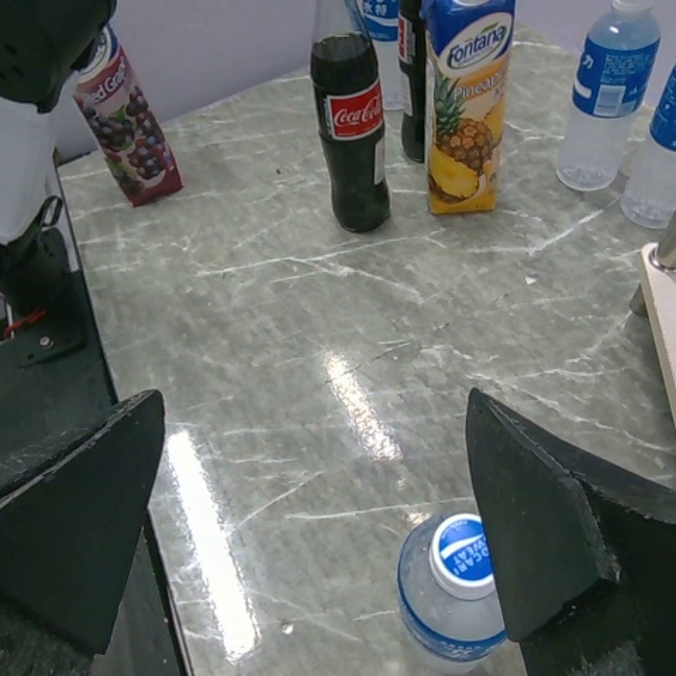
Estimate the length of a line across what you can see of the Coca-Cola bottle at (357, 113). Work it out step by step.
Actual size: about 5.8 cm
Edge pixels: (319, 119), (382, 110)
Size in the image = sqrt((382 - 319)^2 + (119 - 110)^2) = 64 px
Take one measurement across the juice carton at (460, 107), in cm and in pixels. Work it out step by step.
Actual size: about 6.9 cm
Edge pixels: (427, 107), (503, 107)
Size in the image = 503 - 427 = 76 px
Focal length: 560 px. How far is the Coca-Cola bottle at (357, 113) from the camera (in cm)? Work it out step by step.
Distance = focal length * actual size / size in the image = 560 * 5.8 / 64 = 50.8 cm
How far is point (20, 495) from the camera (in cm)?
8.3
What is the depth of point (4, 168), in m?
0.426
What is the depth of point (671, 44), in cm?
62.3
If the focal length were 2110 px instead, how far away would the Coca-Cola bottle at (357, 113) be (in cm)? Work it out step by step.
Distance = focal length * actual size / size in the image = 2110 * 5.8 / 64 = 191.2 cm
